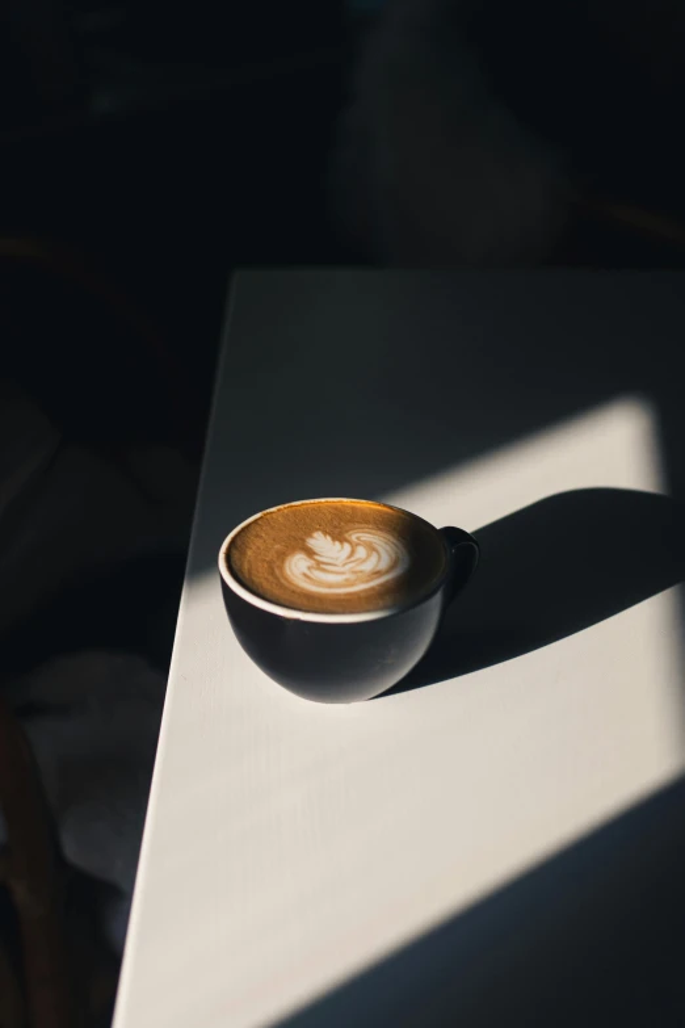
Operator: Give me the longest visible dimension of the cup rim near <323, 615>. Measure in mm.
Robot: ~95 mm
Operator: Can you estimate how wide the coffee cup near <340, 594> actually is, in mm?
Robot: ~106 mm
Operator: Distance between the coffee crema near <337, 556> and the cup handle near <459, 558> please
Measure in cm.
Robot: ~5.6 cm
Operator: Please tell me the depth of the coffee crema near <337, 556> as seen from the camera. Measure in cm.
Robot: ~67.3 cm
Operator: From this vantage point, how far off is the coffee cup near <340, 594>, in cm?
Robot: ~64.9 cm
